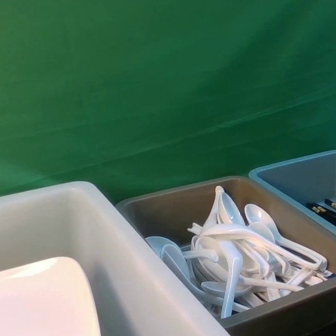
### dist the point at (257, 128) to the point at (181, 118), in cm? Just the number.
15.2

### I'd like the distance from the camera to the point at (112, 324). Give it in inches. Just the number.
21.8

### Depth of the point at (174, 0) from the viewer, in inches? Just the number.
24.4

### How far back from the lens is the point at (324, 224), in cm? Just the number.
59.6

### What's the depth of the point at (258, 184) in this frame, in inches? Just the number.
28.1

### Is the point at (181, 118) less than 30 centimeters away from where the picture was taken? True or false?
False.

